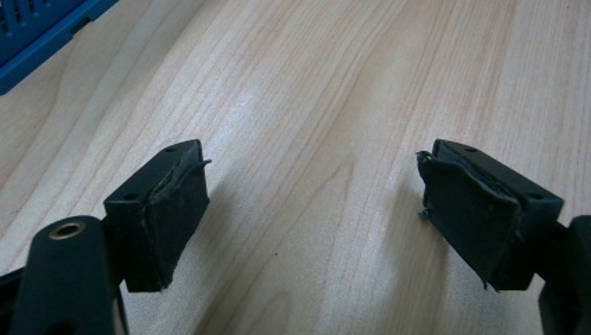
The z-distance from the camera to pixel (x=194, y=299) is 9.0 cm.
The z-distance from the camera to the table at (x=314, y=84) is 12.3 cm.
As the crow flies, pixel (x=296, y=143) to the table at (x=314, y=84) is 2.8 cm.
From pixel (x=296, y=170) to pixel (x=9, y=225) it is 9.7 cm.
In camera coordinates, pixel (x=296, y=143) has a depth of 11.2 cm.
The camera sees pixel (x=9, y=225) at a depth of 9.9 cm.
